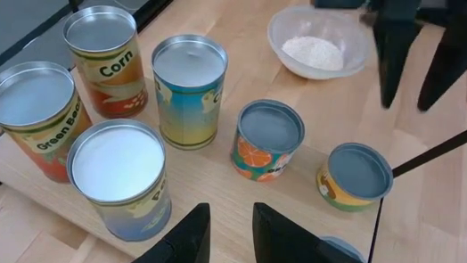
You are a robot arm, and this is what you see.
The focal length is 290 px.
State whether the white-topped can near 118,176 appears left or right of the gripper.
Left
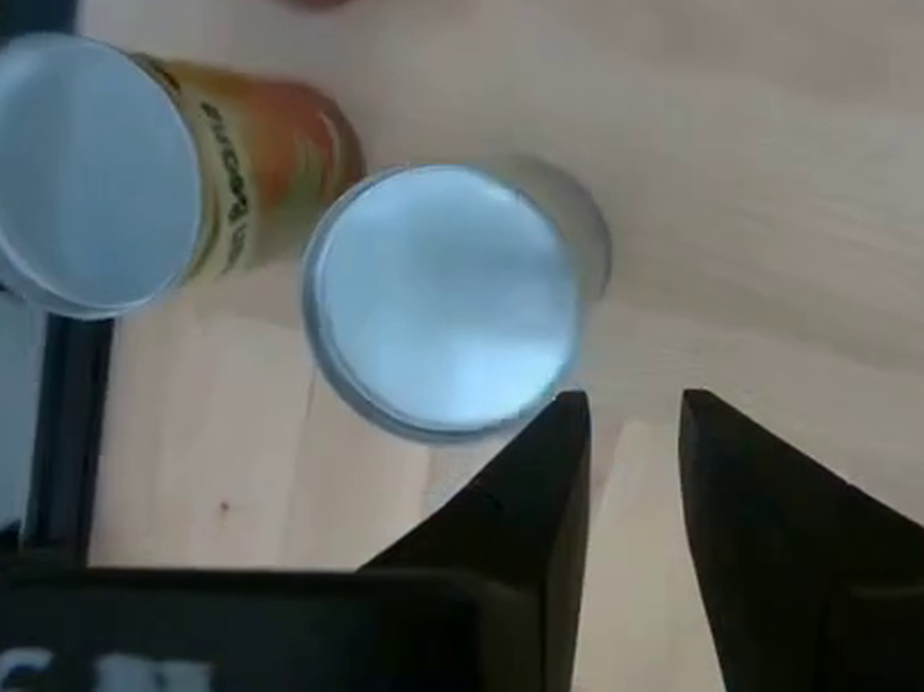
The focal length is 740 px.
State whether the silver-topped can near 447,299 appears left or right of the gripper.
Left
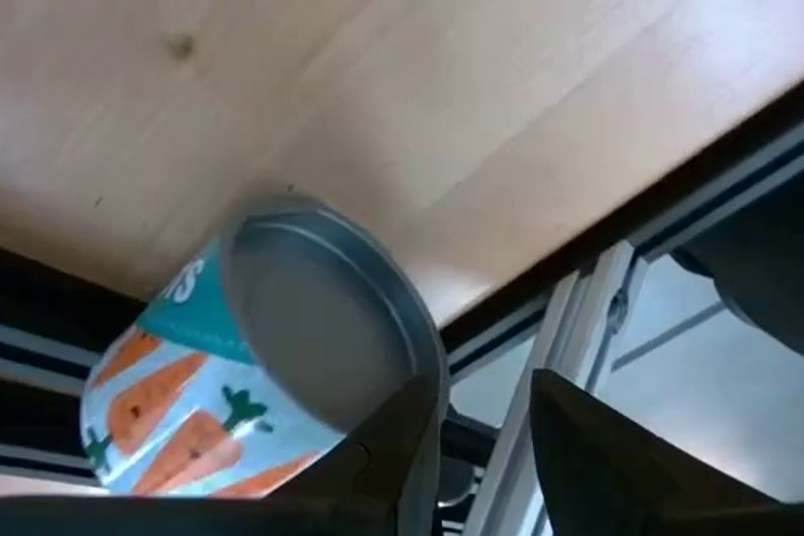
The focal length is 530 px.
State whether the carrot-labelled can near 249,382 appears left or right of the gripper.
Left
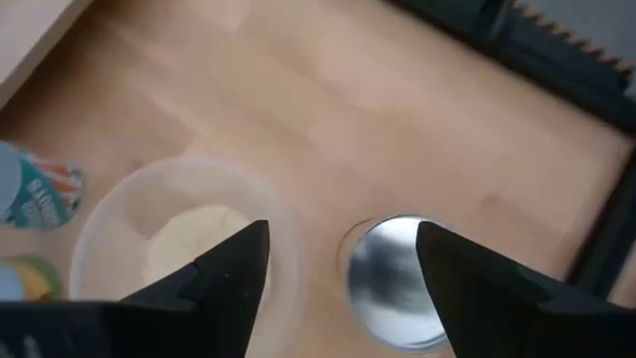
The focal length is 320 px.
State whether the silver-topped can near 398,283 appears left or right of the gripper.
Right
